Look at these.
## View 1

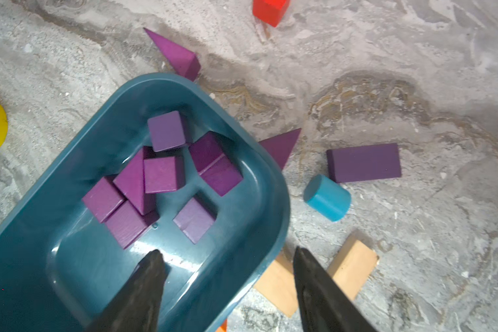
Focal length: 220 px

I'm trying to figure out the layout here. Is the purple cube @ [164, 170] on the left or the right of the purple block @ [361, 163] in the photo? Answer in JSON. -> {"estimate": "left"}
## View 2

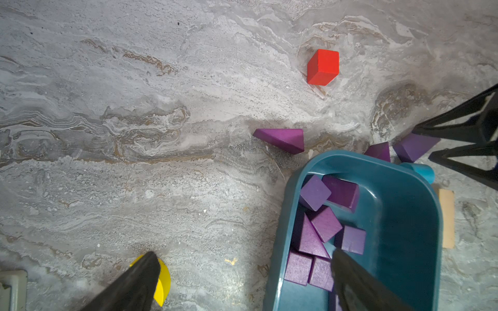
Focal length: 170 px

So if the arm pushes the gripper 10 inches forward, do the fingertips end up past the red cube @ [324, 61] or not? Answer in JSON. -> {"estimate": true}
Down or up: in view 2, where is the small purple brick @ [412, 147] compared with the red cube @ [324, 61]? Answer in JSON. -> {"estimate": "down"}
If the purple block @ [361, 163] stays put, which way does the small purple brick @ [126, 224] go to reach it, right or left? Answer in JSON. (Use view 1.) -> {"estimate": "right"}
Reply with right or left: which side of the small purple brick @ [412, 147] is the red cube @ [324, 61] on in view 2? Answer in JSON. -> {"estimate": "left"}
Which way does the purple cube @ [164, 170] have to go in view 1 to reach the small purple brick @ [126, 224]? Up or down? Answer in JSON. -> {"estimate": "down"}
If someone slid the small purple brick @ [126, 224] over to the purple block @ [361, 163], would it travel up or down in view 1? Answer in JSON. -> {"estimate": "up"}
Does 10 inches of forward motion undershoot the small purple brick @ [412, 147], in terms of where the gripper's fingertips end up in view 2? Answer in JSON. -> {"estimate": false}
